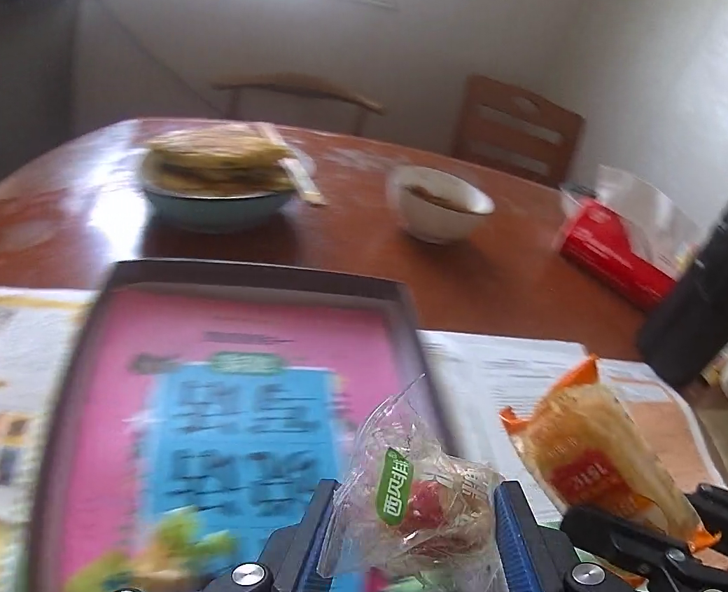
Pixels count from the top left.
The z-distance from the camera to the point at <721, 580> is 8.3cm.
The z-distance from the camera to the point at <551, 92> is 131.4cm.
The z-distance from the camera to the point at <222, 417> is 23.8cm.
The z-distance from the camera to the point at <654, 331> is 41.3cm.
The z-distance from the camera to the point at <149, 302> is 28.8cm.
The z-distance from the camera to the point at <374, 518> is 9.1cm.
